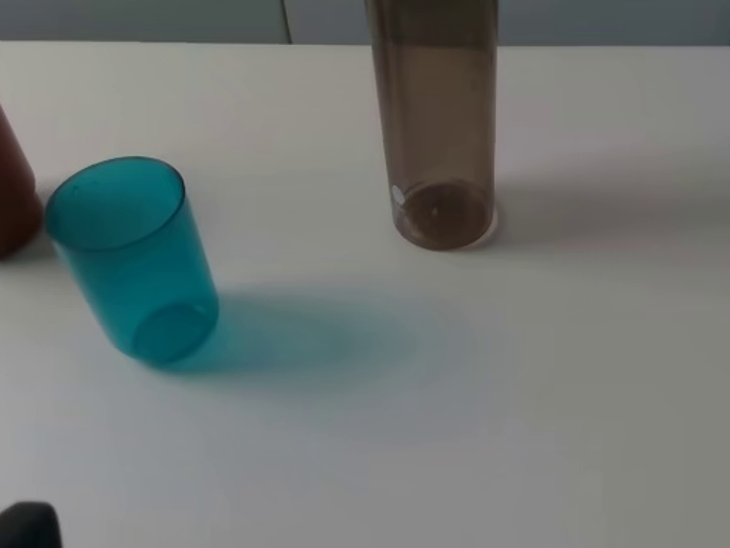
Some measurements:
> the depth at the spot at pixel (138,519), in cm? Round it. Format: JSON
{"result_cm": 42}
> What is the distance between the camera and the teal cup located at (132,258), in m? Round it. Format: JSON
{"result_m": 0.42}
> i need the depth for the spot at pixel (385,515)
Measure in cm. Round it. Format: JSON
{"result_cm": 41}
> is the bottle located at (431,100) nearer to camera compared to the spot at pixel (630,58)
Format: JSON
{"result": true}
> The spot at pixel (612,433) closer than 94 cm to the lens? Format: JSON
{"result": true}
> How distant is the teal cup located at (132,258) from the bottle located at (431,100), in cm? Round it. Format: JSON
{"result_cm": 16}
